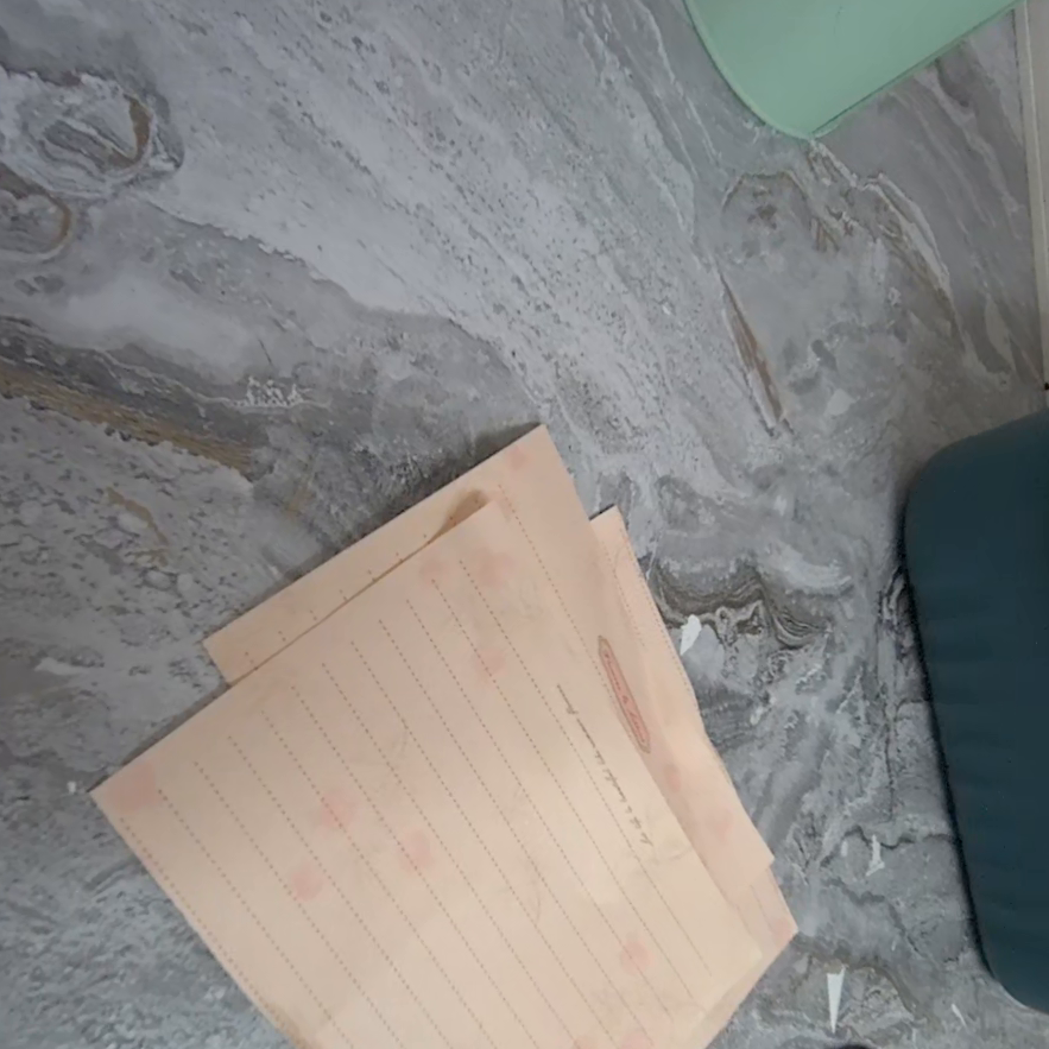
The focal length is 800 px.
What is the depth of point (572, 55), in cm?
22.9
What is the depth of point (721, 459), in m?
0.26
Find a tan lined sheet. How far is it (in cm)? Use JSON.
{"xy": [405, 831], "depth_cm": 18.3}
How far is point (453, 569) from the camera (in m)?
0.19
